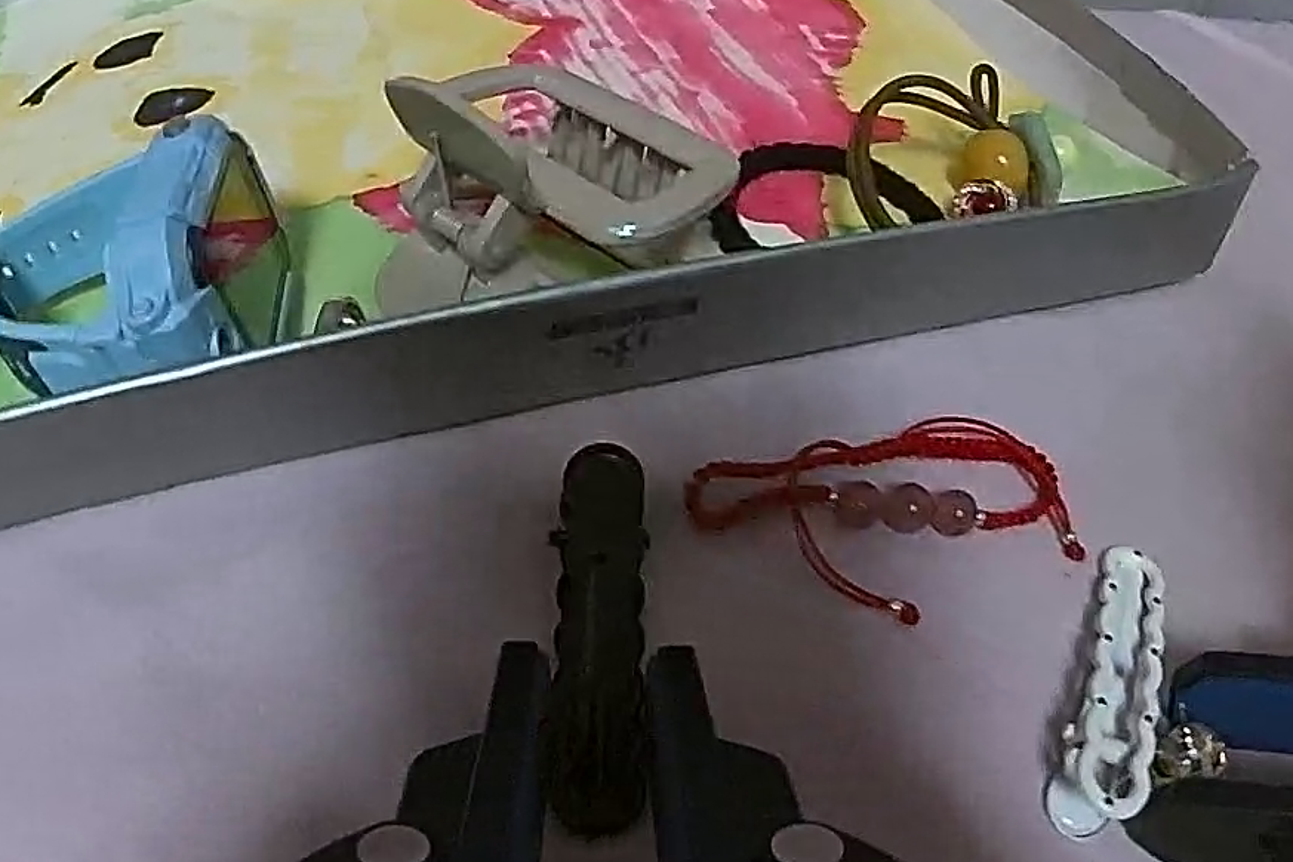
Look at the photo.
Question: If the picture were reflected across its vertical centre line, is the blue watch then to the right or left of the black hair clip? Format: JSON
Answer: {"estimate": "right"}

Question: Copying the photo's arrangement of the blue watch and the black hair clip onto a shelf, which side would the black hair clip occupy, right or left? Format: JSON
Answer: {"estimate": "right"}

